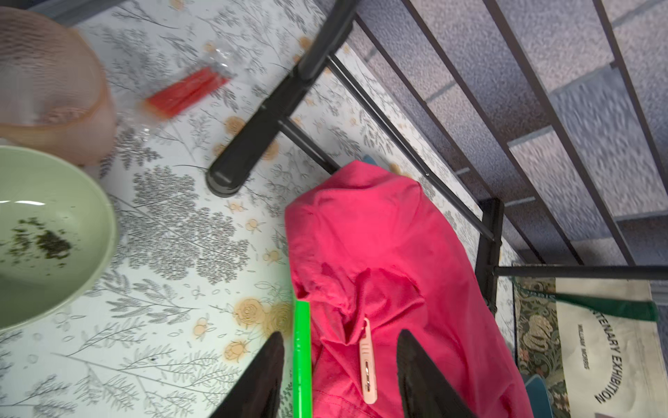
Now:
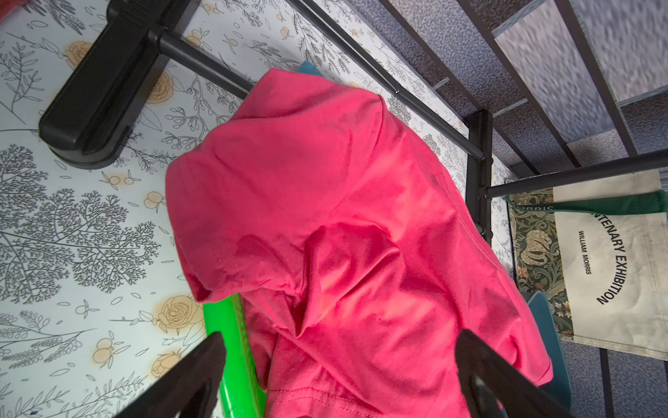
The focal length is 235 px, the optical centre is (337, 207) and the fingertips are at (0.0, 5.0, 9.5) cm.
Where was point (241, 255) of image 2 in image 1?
[324, 274]
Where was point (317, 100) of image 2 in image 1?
[380, 181]
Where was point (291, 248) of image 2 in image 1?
[347, 279]
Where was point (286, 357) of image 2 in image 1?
[326, 367]
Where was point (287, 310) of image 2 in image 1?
[340, 323]
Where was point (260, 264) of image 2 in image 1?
[332, 284]
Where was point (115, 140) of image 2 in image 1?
[242, 182]
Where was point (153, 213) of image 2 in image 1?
[249, 234]
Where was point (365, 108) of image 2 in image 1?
[409, 190]
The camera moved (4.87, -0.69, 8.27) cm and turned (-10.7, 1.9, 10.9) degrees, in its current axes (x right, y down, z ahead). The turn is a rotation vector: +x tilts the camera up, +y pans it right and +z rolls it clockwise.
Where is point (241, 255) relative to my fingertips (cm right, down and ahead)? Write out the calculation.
In image 1: (324, 274)
Lens distortion: small
Corrected for the turn = (324, 274) rotated by (10.7, -1.9, -10.9) degrees = (325, 231)
Disparity in x = 325 - 241 = 84 px
Pixels from centre = 325 - 337 = -12 px
Depth = (focal length * move right - pixels from centre * move ahead) / disparity = (235 * 4.87 - (-12) * 8.27) / 84 = (1144.45 - (-99.24)) / 84 = 1243.69 / 84 = 14.8 cm
Right of the camera: about -6.1 cm
Down from the camera: about 2.8 cm
From the fingertips = (right, down, depth) - fingertips = (-6.1, 2.8, 14.8) - (0.0, 5.0, 9.5) = (-6.1, -2.2, 5.3) cm
Is that point where the fingertips would close? no
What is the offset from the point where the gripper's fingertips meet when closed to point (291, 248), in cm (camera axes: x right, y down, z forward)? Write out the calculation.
In image 1: (347, 279)
Lens distortion: small
Corrected for the turn = (347, 279) rotated by (10.7, -1.9, -10.9) degrees = (348, 231)
Disparity in x = 348 - 291 = 57 px
Pixels from centre = 348 - 337 = 11 px
Depth = (focal length * move right - pixels from centre * move ahead) / disparity = (235 * 4.87 - 11 * 8.27) / 57 = (1144.45 - 90.97) / 57 = 1053.48 / 57 = 18.5 cm
Right of the camera: about -3.6 cm
Down from the camera: about 3.0 cm
From the fingertips = (right, down, depth) - fingertips = (-3.6, 3.0, 18.5) - (0.0, 5.0, 9.5) = (-3.6, -2.0, 9.0) cm
Is that point where the fingertips would close? no
